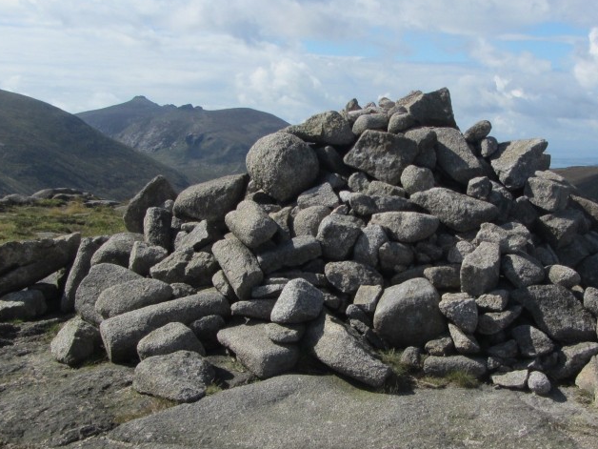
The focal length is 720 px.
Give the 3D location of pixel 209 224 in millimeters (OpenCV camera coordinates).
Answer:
(-1773, 1, 14795)

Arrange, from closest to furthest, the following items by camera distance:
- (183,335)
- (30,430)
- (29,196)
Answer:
1. (30,430)
2. (183,335)
3. (29,196)

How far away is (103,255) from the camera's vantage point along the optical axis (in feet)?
50.7

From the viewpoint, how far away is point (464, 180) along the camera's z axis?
47.8ft

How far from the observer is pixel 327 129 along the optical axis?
15587 mm

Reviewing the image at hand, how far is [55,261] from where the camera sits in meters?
16.1

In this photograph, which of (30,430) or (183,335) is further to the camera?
(183,335)

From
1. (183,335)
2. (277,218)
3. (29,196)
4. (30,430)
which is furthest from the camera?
(29,196)

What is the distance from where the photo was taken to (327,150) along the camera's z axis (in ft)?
50.9

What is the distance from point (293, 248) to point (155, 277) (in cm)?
311

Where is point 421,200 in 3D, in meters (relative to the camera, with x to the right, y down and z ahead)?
(2.37, -0.46, 13.76)

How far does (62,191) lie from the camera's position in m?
51.4

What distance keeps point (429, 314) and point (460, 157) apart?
4159 mm

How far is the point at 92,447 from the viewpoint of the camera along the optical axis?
31.2 ft

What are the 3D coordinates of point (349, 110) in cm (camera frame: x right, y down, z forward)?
(123, -271, 1709)

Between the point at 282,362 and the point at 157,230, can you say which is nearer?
the point at 282,362

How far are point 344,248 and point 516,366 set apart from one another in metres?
3.72

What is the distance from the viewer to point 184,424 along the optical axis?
9923 mm

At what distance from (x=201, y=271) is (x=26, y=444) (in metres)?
5.04

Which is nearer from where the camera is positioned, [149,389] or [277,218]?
[149,389]

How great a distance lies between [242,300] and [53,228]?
22.5 m

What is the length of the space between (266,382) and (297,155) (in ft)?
17.7

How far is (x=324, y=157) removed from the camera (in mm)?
15521
